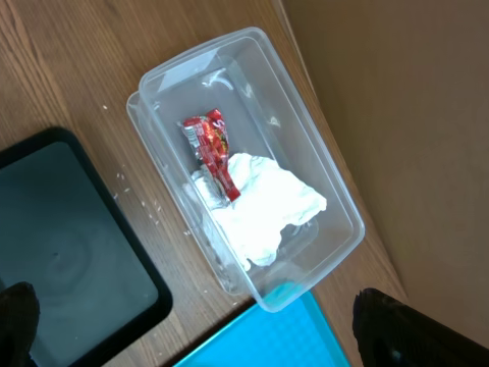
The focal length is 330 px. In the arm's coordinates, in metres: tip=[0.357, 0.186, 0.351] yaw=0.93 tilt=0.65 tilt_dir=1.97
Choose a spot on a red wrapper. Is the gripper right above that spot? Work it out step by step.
Red wrapper: at (204, 127)
Going straight down, the gripper lands at: (98, 234)
Gap right in the picture ~ 0.138 m
Gap up in the picture ~ 0.149 m
Picture right, in the arm's axes = (cos(yaw), sin(yaw)) = (cos(0.93), sin(0.93)) = (0.598, 0.802)
Picture up, in the arm's axes = (-sin(yaw), cos(yaw)) = (-0.802, 0.598)
Move = gap right * picture right + gap up * picture up = 0.138 * (0.598, 0.802) + 0.149 * (-0.802, 0.598) = (-0.037, 0.200) m
New position = tip + move = (0.357, 0.186) + (-0.037, 0.200) = (0.320, 0.386) m
Distance to move = sqrt((-0.037)**2 + 0.200**2) = 0.203 m
Lined up (within 0.02 m)? 0.203 >= 0.02, so no
